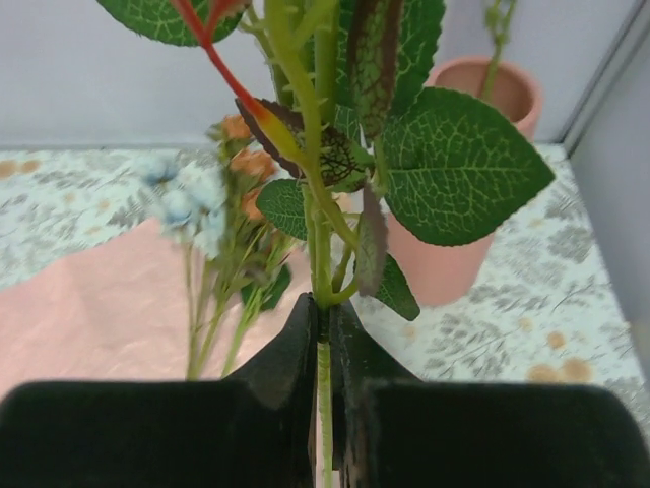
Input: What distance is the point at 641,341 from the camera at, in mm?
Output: 504 millimetres.
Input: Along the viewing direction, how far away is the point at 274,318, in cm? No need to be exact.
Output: 53 centimetres.
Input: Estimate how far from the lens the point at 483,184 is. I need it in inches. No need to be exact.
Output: 4 inches.
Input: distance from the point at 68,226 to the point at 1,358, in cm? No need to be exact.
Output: 19 centimetres.
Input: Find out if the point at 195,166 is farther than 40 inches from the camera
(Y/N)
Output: N.
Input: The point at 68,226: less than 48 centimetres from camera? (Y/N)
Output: N.
